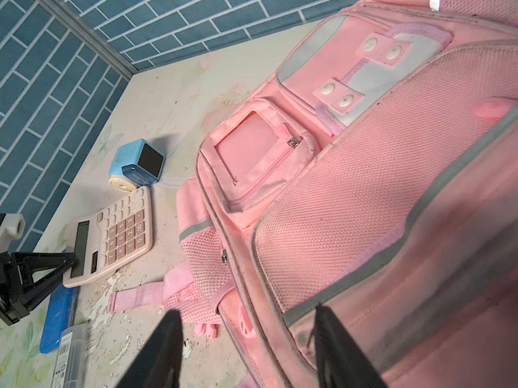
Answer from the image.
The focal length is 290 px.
Suppose a robot must pull the backpack near column 416, row 187, not push it, so it lines up with the image centre. Which side of the backpack near column 416, row 187 should the gripper hold, left or right?
[A] right [B] left
[B] left
To approach the backpack near column 416, row 187, should a gripper at the image's centre head left or right in the picture?
[A] left [B] right
[B] right
